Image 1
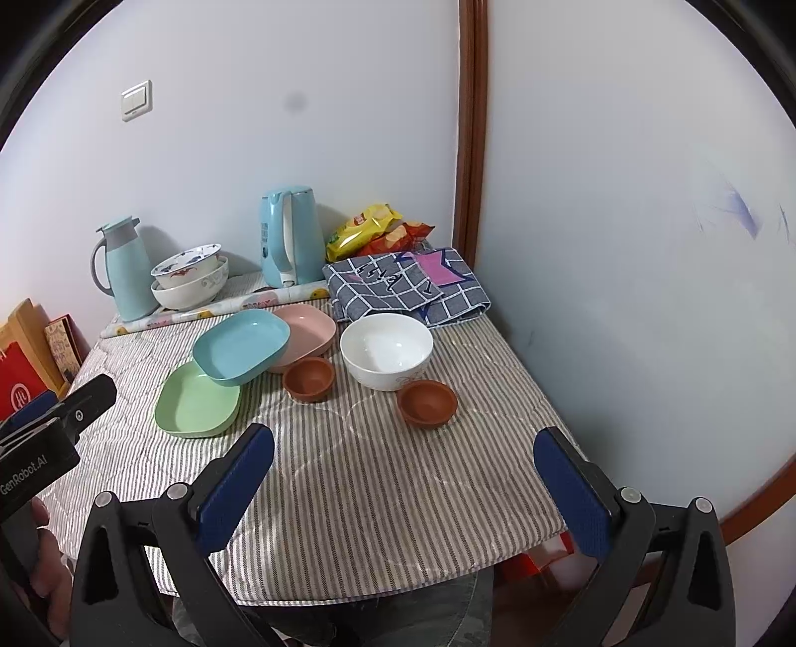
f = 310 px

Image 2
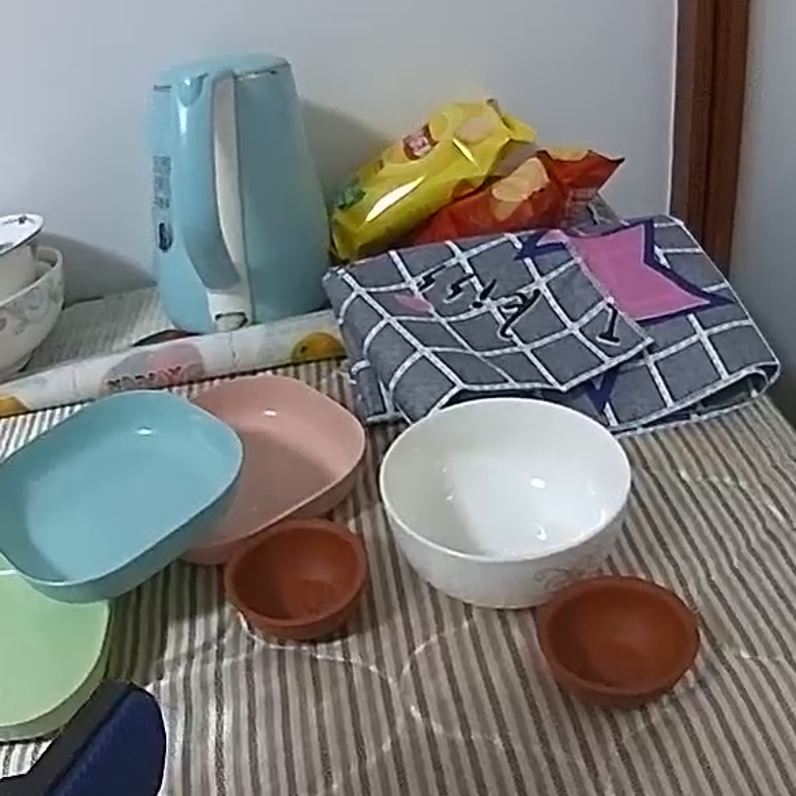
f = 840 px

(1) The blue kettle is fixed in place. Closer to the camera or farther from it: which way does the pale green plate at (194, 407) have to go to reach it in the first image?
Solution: farther
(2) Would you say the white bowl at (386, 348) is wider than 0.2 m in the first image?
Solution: nope
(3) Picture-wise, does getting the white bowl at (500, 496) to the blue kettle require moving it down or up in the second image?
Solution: up
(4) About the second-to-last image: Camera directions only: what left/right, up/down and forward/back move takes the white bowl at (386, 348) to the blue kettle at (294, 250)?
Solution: 0.186 m to the left; 0.186 m up; 0.110 m forward
